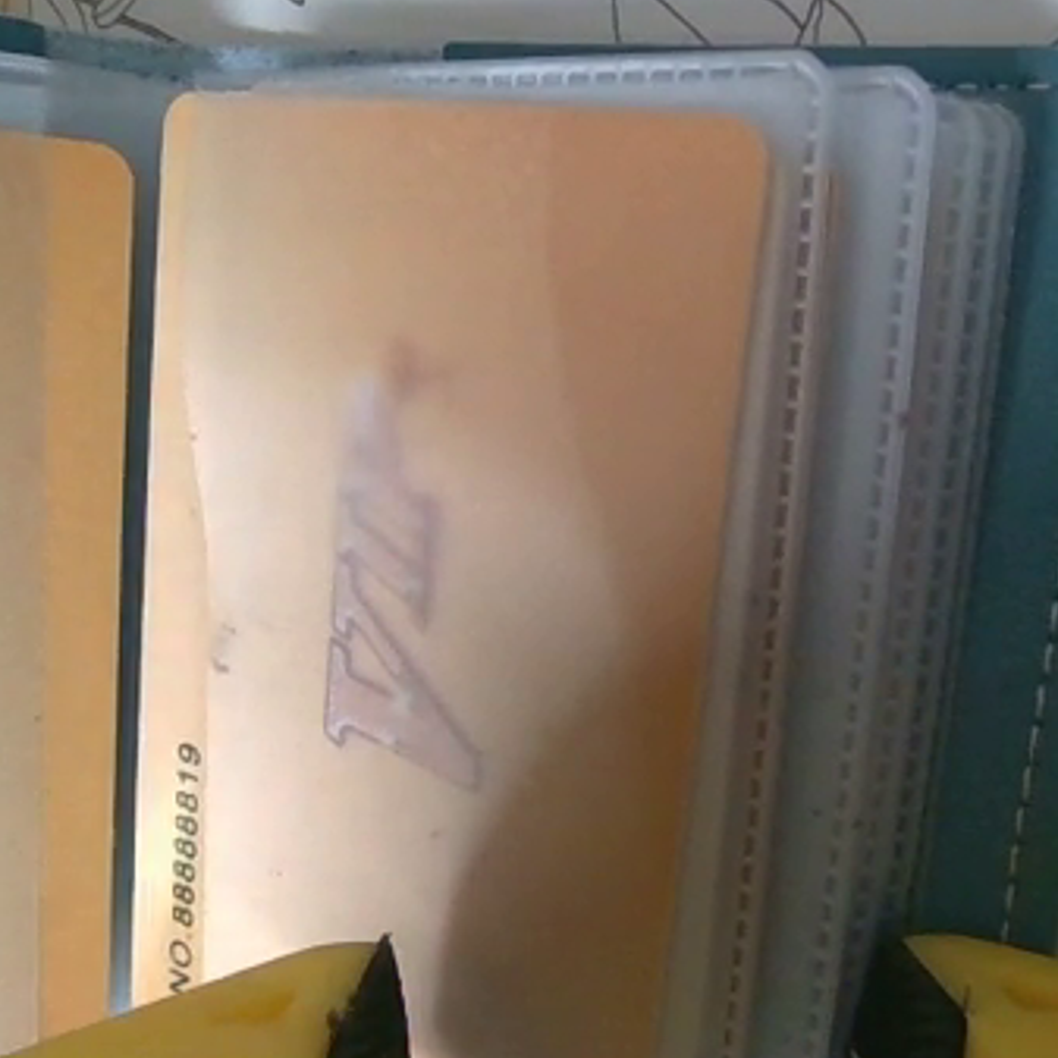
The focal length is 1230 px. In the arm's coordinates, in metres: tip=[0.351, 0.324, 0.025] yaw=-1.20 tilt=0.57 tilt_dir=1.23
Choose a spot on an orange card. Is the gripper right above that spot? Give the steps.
Orange card: pixel (469, 497)
Where the gripper would land: (649, 993)
Error right in the picture ≈ -0.012 m
Error up in the picture ≈ 0.038 m
Picture right, in the arm's axes = (cos(yaw), sin(yaw)) = (cos(-1.20), sin(-1.20)) = (0.362, -0.932)
Picture up, in the arm's axes = (-sin(yaw), cos(yaw)) = (0.932, 0.362)
Move = error right × picture right + error up × picture up = -0.012 × (0.362, -0.932) + 0.038 × (0.932, 0.362) = (0.031, 0.025) m
Target = tip + move = (0.351, 0.324) + (0.031, 0.025) = (0.382, 0.349) m
Distance to move = √(0.031² + 0.025²) = 0.040 m
Lined up (within 0.02 m)? 0.040 ≥ 0.02, so no
